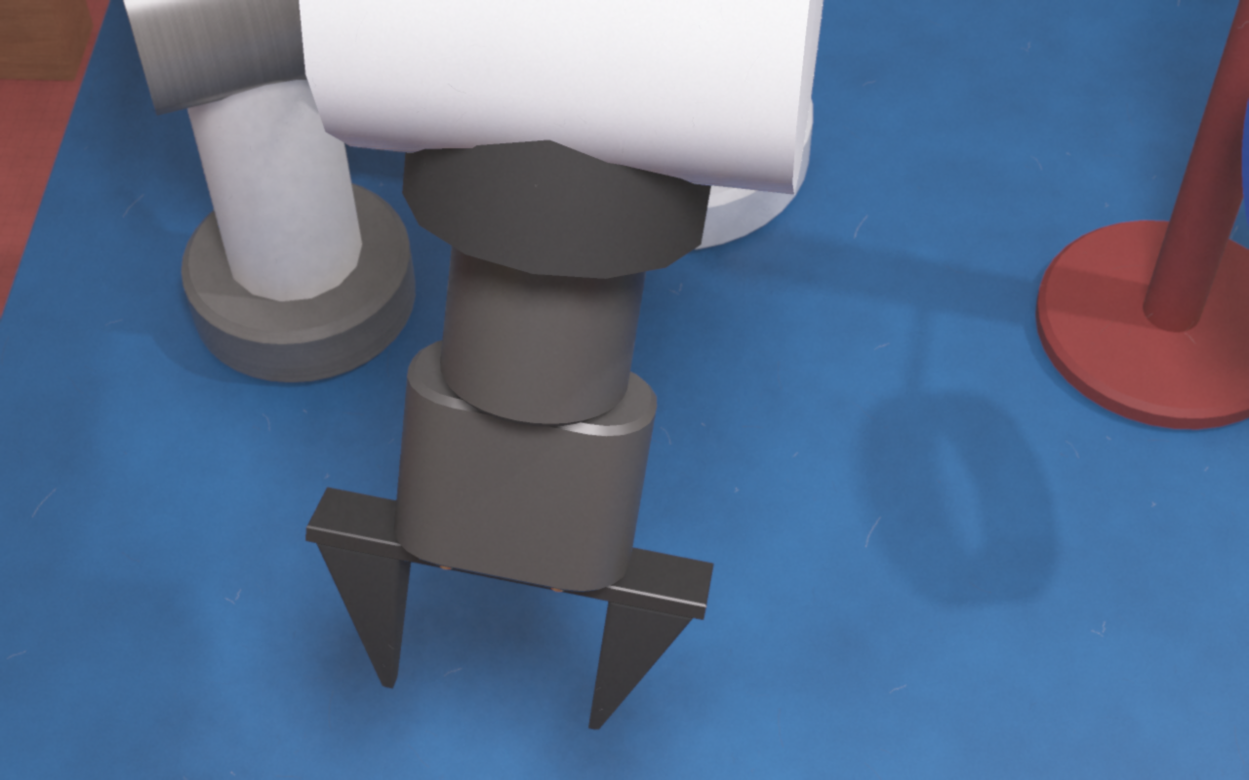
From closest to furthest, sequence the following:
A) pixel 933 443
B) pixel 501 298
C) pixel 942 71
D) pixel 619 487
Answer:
1. pixel 501 298
2. pixel 619 487
3. pixel 933 443
4. pixel 942 71

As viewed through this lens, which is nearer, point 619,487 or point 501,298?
point 501,298

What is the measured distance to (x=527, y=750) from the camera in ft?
2.386

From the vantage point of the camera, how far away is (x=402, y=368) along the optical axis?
0.849 meters

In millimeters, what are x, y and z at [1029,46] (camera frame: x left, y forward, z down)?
(-215, 982, -183)

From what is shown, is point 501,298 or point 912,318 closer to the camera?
point 501,298

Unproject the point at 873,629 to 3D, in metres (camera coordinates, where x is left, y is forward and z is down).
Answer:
(-0.102, 0.760, 0.098)

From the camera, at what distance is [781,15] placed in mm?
411

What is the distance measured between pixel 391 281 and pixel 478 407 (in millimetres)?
337

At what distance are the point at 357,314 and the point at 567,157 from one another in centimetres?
38.9

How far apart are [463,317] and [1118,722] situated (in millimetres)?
365

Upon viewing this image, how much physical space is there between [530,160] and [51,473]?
43.8cm

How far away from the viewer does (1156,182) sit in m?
0.918

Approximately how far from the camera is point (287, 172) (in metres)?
0.769

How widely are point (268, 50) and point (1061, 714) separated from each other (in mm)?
404

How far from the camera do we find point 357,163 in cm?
93.3

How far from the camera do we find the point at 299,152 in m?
0.765

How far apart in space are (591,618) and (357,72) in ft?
1.222

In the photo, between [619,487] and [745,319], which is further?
[745,319]

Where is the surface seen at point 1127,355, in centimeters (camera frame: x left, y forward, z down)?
(-22.6, 83.1, -1.6)

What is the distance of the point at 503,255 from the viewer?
468 mm

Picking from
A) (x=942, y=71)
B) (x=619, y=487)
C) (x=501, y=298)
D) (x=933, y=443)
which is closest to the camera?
(x=501, y=298)

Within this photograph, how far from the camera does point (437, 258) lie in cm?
89.1
